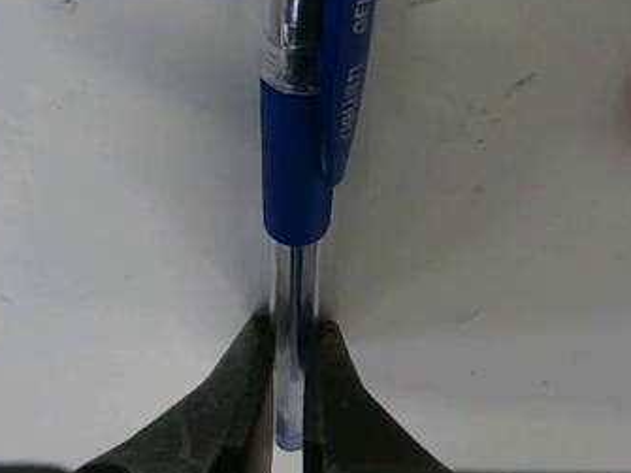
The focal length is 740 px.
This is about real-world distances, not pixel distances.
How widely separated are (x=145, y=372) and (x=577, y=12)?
0.114 m

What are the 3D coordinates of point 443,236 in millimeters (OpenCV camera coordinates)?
(21, 0, 123)

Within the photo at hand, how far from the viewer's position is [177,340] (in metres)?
0.149

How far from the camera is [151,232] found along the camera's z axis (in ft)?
0.397

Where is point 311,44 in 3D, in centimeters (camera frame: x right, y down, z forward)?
(0.0, -2.2, 8.6)

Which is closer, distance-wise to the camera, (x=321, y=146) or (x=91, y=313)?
(x=321, y=146)

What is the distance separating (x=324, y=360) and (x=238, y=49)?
5.0cm

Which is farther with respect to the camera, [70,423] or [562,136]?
[70,423]

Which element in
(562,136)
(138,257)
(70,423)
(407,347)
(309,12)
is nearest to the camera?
(309,12)

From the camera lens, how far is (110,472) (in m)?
0.074

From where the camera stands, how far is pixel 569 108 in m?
0.101

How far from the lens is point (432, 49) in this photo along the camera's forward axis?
9.3 cm

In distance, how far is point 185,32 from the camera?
0.090 m

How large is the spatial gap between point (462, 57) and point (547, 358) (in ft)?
0.285

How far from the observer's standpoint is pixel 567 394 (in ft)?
0.565

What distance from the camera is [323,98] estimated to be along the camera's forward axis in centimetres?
9.2

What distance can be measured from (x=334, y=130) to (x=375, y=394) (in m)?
0.090

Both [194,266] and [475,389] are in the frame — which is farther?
[475,389]

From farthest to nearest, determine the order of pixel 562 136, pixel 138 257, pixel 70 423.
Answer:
pixel 70 423 > pixel 138 257 > pixel 562 136

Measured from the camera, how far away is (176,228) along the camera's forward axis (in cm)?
12.1

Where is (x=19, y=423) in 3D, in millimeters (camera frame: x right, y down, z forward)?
(-72, 45, 180)

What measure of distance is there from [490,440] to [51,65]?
14.7cm

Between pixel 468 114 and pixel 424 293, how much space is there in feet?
0.146
